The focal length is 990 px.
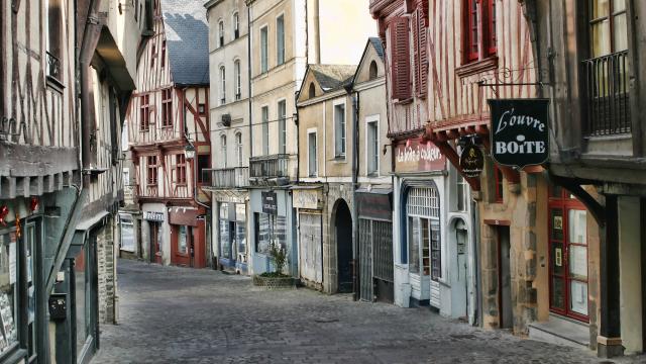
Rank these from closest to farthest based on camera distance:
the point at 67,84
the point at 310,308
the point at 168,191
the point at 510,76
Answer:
the point at 67,84, the point at 510,76, the point at 310,308, the point at 168,191

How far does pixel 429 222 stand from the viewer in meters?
20.1

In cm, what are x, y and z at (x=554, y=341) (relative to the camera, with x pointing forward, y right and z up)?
(1430, 333, -229)

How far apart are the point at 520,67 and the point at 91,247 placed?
726 centimetres

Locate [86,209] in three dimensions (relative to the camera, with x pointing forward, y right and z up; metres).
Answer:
(13.49, -3.21, -0.38)

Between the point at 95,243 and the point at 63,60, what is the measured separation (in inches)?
231

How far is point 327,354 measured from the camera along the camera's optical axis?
14852 millimetres

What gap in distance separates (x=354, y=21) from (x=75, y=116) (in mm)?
18496

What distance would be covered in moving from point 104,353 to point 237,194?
66.9 ft

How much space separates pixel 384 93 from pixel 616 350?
1125 cm

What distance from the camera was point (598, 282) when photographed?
1313 centimetres

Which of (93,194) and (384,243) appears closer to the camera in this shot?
(93,194)

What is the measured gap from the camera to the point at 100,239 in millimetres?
18688

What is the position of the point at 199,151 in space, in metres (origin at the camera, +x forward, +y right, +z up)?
(40.50, -5.04, 1.26)

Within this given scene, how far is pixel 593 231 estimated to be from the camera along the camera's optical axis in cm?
1326

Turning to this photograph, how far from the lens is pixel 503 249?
16.6 meters

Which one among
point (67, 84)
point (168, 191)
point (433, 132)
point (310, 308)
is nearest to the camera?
point (67, 84)

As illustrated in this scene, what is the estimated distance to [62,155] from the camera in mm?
10203

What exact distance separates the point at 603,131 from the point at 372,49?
12458 millimetres

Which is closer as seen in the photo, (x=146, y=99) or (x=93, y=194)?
(x=93, y=194)

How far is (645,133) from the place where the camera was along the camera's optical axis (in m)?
9.86

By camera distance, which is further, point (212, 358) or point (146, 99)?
point (146, 99)

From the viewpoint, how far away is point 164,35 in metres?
41.7
